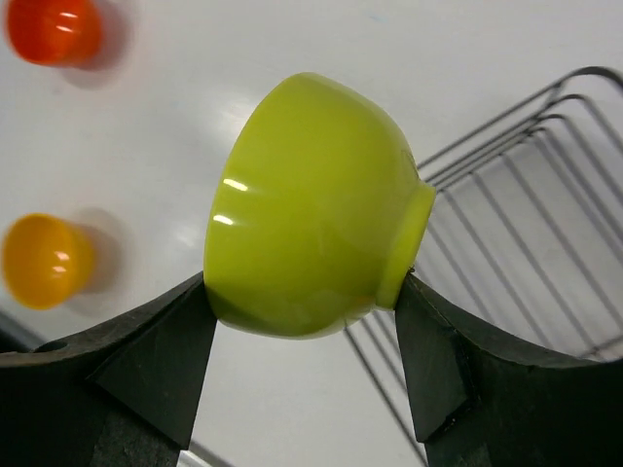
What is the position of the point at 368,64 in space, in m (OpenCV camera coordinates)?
(0.051, -0.174, 0.395)

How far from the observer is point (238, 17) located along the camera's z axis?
1.414ft

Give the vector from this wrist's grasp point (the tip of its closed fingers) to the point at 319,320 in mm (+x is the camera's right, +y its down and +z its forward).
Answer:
(6, 11, -22)

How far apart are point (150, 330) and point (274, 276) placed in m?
0.038

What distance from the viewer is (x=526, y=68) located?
35.9cm

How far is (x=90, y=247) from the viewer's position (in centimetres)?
45.6

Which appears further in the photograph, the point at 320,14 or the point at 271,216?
the point at 320,14

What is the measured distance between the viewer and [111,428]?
0.241 ft

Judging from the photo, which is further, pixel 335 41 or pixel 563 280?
pixel 335 41

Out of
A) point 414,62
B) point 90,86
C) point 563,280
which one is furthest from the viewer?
point 90,86

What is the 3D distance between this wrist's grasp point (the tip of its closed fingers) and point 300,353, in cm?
29.2

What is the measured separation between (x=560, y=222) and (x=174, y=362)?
0.365 meters

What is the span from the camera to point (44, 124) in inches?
19.70

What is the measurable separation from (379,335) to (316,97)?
317 mm

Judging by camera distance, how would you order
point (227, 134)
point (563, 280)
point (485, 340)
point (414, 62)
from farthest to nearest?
point (227, 134)
point (414, 62)
point (563, 280)
point (485, 340)

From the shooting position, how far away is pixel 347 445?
1.334ft

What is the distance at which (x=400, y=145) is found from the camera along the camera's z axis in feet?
0.433

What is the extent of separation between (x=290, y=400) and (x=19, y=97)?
0.531 m

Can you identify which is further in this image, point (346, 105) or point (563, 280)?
point (563, 280)

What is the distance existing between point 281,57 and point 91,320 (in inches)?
15.80

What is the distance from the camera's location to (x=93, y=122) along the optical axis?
481mm

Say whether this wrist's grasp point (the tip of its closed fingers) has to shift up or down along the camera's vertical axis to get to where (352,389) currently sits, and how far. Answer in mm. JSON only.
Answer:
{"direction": "down", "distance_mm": 149}

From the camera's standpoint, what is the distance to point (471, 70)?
37.0cm

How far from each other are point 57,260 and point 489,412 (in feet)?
1.789

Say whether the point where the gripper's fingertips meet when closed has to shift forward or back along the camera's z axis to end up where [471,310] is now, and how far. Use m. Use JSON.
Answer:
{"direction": "forward", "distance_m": 0.223}

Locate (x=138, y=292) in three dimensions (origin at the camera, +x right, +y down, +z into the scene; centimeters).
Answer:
(-22.2, 7.5, 46.8)

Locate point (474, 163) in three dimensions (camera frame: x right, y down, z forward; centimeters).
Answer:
(15.1, -6.6, 37.0)
